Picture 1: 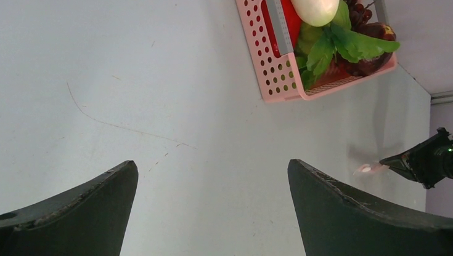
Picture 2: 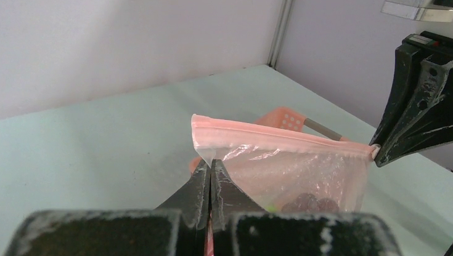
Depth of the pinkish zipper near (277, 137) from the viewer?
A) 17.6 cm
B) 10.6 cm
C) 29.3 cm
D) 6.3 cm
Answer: A
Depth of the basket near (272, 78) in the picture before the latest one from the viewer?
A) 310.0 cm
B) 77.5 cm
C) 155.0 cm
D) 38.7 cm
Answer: D
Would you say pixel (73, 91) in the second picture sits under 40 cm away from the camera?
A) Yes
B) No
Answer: B
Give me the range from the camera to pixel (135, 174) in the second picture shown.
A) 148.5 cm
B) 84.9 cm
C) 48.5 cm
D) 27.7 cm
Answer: C
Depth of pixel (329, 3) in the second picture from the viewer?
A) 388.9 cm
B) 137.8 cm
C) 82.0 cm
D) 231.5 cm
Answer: C
